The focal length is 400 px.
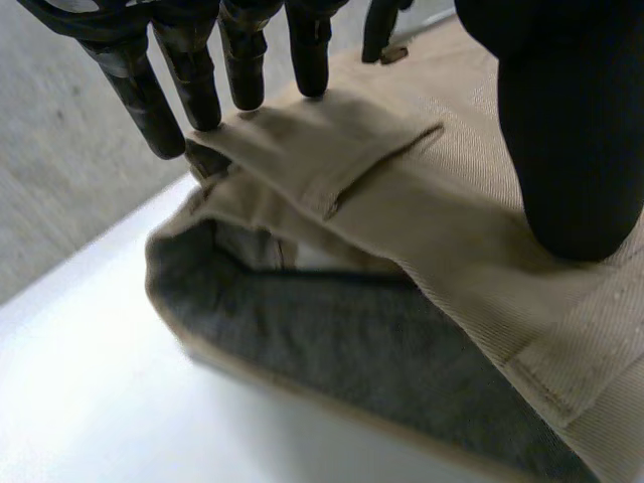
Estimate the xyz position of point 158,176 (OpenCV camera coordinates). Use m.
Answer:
(-0.247, -0.103, 0.591)

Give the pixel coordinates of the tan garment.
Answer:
(423, 231)

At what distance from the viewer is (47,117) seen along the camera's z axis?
0.498 metres

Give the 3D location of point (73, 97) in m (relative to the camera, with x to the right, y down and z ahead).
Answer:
(-0.327, -0.194, 0.514)

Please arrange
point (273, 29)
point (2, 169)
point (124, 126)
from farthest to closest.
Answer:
point (273, 29) > point (124, 126) > point (2, 169)

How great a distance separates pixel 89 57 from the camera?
0.520m

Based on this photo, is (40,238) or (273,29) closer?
(40,238)

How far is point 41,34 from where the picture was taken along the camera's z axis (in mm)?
487

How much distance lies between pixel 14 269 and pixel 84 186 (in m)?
0.133

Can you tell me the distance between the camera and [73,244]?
530 mm

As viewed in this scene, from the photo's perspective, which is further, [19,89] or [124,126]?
[124,126]

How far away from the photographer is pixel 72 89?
1.680 feet

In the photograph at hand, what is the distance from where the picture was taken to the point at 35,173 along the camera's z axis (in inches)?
19.51

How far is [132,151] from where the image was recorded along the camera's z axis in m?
0.566

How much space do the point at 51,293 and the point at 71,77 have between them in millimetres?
289

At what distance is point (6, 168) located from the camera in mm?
477

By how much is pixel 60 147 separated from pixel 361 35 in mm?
612

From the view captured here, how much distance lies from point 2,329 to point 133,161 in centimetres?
27.6
